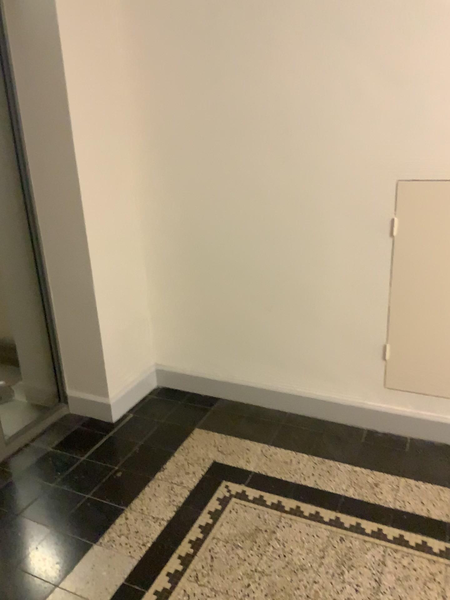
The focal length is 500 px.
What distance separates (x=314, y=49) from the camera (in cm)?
213

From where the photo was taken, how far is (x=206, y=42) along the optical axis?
234 centimetres

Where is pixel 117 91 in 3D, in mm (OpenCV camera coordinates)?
(-531, -1005, 2492)

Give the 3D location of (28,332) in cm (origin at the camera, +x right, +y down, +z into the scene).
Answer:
(-111, 22, 285)

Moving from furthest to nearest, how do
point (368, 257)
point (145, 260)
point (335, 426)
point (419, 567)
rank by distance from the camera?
point (145, 260)
point (335, 426)
point (368, 257)
point (419, 567)

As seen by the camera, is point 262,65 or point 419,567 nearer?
point 419,567

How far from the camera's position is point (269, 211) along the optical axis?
8.02 ft

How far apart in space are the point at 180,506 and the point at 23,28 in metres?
2.20

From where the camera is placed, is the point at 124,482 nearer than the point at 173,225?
Yes

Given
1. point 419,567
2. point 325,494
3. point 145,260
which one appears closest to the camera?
point 419,567

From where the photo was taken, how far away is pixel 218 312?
2.75 metres

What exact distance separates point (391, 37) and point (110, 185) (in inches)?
55.3

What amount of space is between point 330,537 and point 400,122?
1.67 meters

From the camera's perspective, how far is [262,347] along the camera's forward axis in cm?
269

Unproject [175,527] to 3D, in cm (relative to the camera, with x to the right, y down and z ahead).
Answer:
(-19, 92, 197)

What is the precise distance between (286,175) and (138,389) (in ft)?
4.71

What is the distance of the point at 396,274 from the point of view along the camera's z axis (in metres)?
2.25

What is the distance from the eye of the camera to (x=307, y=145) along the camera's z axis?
89.3 inches

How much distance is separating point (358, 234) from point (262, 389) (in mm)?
1012

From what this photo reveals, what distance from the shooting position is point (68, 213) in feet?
8.00

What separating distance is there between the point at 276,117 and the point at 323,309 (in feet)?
3.07

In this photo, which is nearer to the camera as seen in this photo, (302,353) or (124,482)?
(124,482)

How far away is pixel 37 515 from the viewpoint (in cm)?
207
